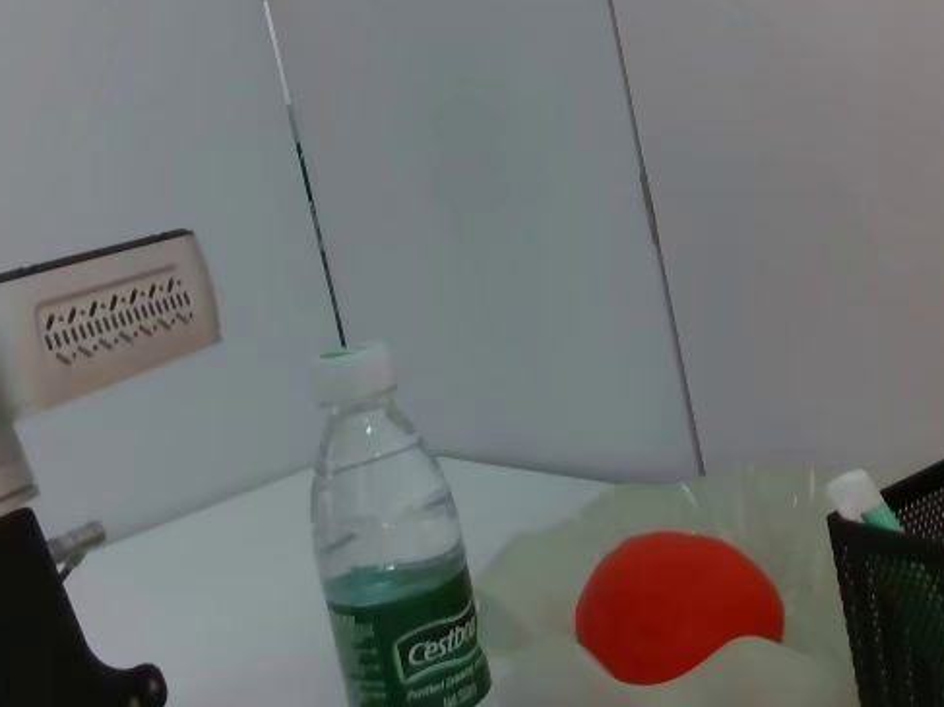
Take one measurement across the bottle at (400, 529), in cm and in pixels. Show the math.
Physical size ≈ 5.8 cm
Opposite edges: (315, 547), (458, 518)
Size in the image = √((458 - 315)² + (547 - 518)²) = 146 px
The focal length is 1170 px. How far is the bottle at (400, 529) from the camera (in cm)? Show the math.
Depth = focal length · physical size / size in the image = 1170 · 5.8 / 146 = 46.5 cm
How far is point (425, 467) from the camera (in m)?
0.48
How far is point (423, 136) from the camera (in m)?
0.91
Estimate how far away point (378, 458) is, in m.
0.47
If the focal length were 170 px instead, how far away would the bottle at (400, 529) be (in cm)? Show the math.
Depth = focal length · physical size / size in the image = 170 · 5.8 / 146 = 6.8 cm
